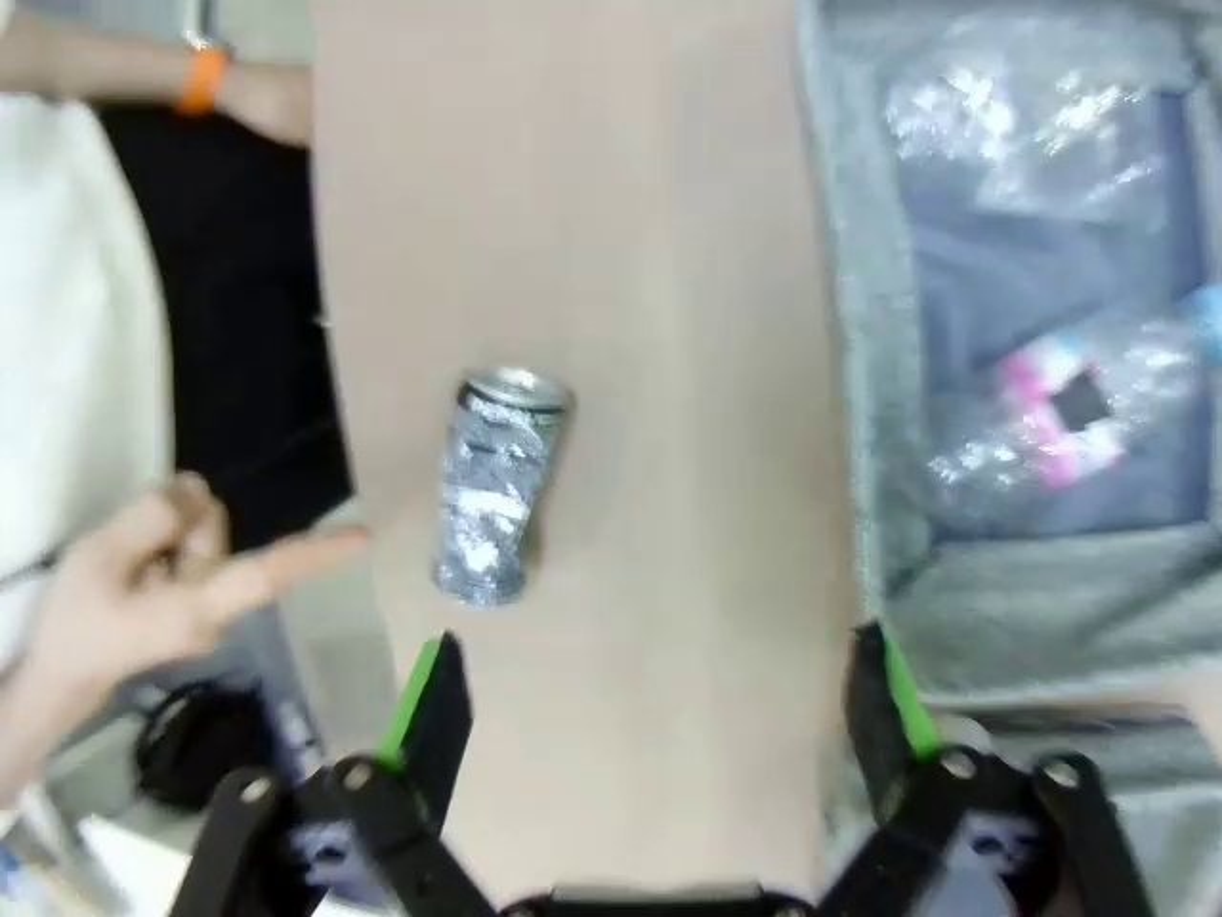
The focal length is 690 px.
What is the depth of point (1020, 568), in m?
0.282
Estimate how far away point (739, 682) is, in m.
0.353
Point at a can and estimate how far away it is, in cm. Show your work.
Pixel: (493, 488)
Edges: (461, 598), (523, 367)
Apparent size = sqrt((523 - 461)^2 + (598 - 367)^2) = 239 px
Physical size: about 11.9 cm
Distance = focal length * physical size / apparent size = 690 * 11.9 / 239 = 34.4 cm
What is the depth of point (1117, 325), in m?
0.226
